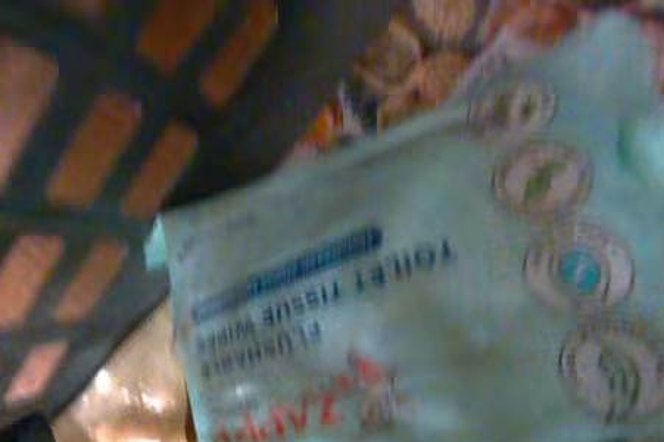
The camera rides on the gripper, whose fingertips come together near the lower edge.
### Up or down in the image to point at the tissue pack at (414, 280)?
up

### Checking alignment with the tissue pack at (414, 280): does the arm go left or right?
right

